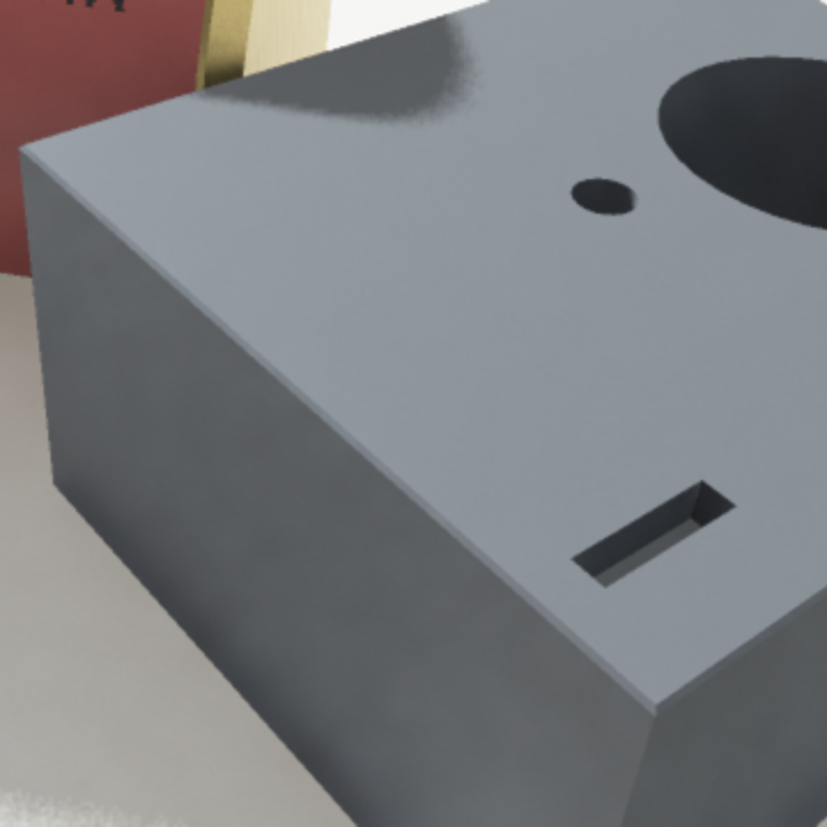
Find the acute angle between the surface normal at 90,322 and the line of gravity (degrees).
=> 90°.
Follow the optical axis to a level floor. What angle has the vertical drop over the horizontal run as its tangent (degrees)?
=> 41°.
